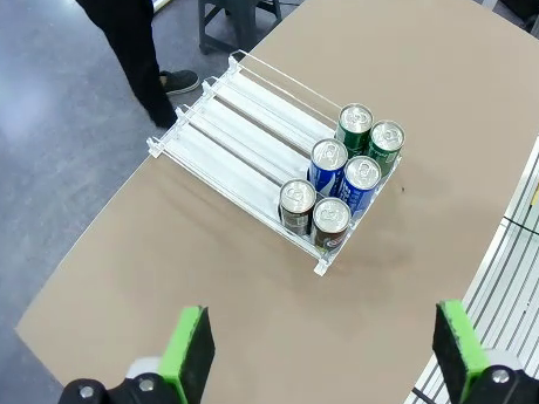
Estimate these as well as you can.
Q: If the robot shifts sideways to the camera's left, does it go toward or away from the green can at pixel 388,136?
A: away from
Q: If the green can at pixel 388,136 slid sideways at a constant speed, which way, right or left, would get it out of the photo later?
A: left
